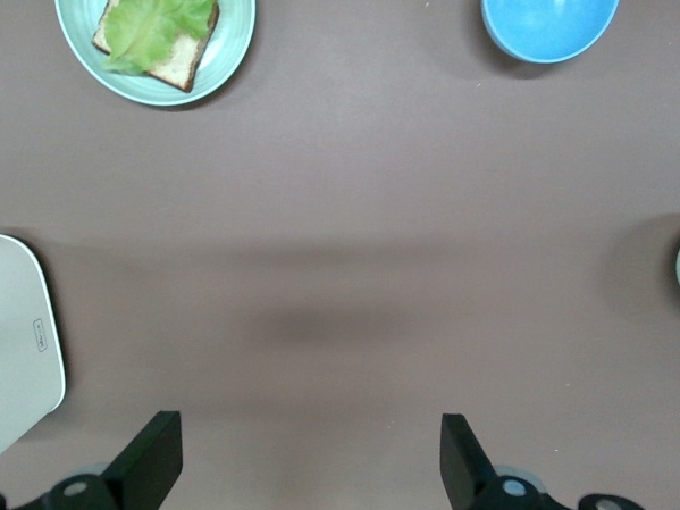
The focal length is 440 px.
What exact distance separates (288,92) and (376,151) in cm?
11.6

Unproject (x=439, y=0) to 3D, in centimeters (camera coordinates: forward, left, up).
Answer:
(46.4, -10.6, 27.0)

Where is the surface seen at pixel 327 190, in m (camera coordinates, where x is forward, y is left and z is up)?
(0.506, 0.014, 0.074)

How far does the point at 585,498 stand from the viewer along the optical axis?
0.100 meters

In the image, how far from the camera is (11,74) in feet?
1.546

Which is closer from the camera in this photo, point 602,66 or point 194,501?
point 602,66

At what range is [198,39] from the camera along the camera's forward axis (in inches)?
17.86

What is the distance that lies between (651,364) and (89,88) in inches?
29.75

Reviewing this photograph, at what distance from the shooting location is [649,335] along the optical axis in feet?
1.825

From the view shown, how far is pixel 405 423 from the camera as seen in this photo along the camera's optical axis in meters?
0.574

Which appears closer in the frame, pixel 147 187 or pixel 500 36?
pixel 500 36

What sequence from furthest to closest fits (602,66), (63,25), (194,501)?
(194,501) → (602,66) → (63,25)

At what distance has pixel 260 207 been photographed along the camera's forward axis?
0.509m

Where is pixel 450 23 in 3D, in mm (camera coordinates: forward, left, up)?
(469, -118, 248)

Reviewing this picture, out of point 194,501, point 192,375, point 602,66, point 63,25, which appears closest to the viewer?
point 63,25

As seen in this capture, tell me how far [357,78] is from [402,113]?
2.44 inches

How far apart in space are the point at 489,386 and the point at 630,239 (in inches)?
9.82

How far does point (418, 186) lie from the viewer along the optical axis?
0.507 metres

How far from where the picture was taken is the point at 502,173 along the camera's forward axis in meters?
0.506

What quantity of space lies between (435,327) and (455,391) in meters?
0.093

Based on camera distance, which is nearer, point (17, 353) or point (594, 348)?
point (17, 353)

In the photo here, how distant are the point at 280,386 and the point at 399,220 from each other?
0.257 metres

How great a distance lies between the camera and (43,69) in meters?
0.471
